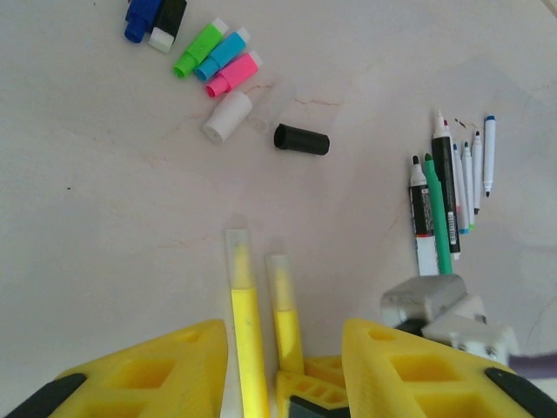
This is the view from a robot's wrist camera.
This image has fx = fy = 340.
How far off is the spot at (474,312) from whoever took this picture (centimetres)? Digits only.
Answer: 15.4
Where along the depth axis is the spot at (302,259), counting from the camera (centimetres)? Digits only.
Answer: 23.7
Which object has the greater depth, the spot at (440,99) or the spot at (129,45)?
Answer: spot at (440,99)
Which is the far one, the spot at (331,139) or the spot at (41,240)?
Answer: spot at (331,139)
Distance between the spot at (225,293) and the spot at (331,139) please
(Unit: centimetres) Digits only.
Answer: 13.4
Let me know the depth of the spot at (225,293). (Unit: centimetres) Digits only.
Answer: 20.7
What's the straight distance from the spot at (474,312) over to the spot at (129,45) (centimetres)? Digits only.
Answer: 21.9
